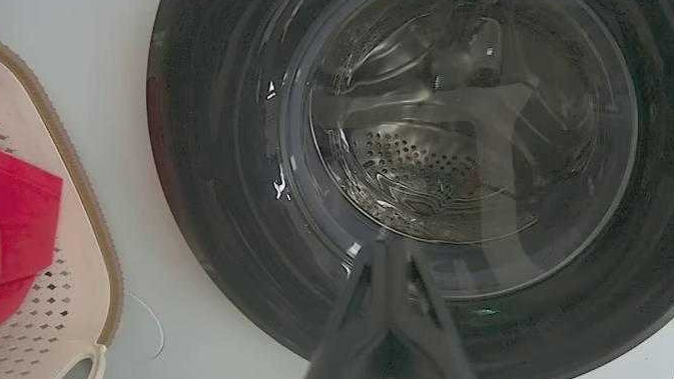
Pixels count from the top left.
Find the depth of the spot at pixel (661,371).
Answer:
Approximately 41.7 centimetres.
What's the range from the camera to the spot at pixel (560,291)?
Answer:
Approximately 37.9 centimetres.
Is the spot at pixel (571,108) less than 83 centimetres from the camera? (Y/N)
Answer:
Y.
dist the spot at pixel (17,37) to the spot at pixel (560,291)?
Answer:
Approximately 48.9 centimetres.
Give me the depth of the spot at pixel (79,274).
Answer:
Approximately 46.2 centimetres.
